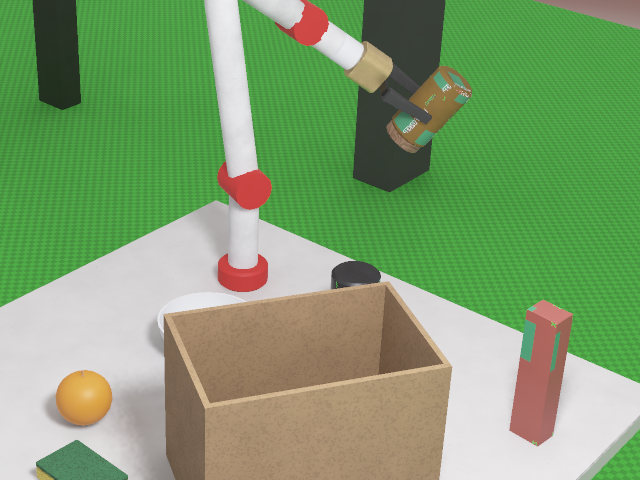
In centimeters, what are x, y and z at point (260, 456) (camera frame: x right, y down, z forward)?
(-6.9, 24.9, 146.8)

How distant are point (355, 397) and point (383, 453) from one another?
0.10 meters

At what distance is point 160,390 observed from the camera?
1801 mm

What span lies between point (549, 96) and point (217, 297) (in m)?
3.52

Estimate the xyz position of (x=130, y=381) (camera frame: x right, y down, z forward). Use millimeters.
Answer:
(-270, 202, 1816)

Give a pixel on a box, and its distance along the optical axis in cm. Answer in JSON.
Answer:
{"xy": [540, 372], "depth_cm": 167.8}

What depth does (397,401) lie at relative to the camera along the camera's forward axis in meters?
1.50

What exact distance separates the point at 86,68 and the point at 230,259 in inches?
133.79

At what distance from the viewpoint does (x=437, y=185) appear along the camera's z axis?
4457 mm

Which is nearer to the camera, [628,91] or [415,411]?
[415,411]

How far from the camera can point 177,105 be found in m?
4.96

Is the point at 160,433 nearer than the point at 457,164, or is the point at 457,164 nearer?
the point at 160,433

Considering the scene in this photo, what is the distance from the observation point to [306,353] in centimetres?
166.5

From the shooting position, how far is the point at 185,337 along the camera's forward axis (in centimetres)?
158.9

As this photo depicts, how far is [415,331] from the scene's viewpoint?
1576 millimetres

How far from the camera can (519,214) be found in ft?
14.09

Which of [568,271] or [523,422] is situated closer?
[523,422]

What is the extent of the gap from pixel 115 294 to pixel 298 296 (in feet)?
1.63
